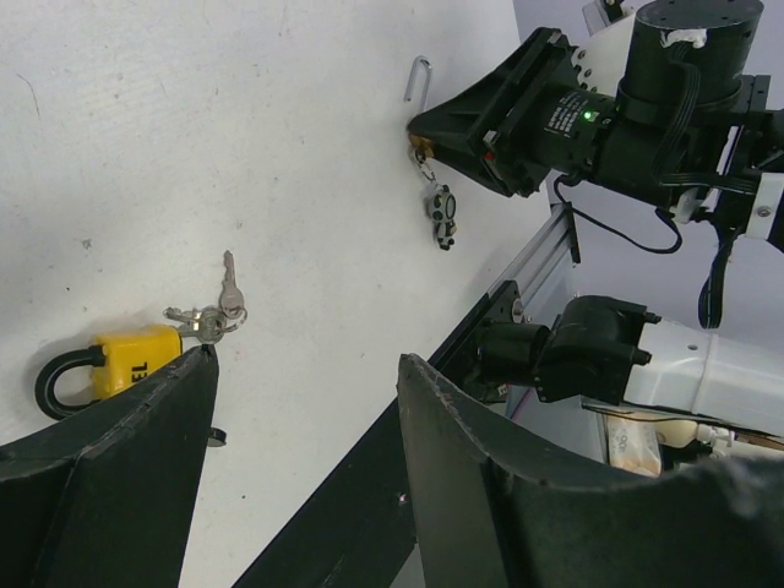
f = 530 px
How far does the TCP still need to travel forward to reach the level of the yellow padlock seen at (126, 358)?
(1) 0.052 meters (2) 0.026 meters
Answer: 1
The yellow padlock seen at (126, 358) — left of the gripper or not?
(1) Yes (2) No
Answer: 1
